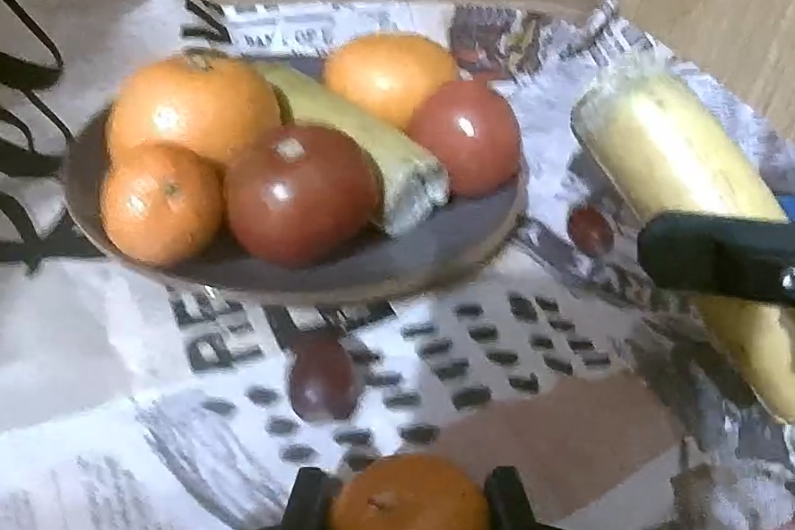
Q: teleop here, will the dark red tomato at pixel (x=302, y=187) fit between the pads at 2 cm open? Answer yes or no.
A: no
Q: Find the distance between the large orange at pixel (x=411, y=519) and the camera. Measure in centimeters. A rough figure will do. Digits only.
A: 10
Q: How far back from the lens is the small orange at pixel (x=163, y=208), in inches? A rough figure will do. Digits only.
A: 5
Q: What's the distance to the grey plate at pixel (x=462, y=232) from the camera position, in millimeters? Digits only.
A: 197
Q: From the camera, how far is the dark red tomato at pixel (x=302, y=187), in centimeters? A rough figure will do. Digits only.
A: 15
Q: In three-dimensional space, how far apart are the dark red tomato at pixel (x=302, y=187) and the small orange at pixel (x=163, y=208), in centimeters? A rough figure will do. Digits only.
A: 4
